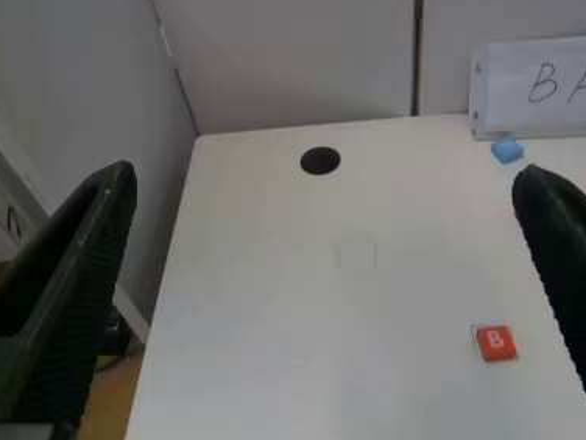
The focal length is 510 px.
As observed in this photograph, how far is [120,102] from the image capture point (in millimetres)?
624

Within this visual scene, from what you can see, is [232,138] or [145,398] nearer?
[145,398]

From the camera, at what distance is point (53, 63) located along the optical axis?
49.5 centimetres

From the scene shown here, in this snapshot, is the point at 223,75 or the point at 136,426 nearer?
the point at 136,426

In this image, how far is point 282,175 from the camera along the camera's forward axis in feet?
2.358

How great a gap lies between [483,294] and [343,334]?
160 mm

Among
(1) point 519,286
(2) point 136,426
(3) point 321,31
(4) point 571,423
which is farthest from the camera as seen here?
(3) point 321,31

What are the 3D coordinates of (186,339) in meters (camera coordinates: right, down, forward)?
(-0.121, 0.134, 0.571)

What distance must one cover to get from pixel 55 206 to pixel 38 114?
0.317 ft

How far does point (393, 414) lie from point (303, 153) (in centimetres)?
38.7

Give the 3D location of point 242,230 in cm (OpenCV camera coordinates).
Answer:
(-6.7, 1.3, 66.4)

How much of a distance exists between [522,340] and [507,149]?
10.52 inches

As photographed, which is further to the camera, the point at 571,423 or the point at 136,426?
the point at 136,426

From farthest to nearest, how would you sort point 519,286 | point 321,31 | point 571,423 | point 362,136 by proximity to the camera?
point 362,136, point 321,31, point 519,286, point 571,423

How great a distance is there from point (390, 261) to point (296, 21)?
1.126 ft

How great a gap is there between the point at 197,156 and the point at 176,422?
1.299 ft

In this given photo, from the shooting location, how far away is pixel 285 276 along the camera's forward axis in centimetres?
60.7

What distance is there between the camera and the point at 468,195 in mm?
648

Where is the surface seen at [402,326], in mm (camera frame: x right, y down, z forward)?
(118, 114, 548)

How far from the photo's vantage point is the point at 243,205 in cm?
69.3

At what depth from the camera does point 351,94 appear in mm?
748

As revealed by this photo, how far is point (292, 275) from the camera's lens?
60.8 cm

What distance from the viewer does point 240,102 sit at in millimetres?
786
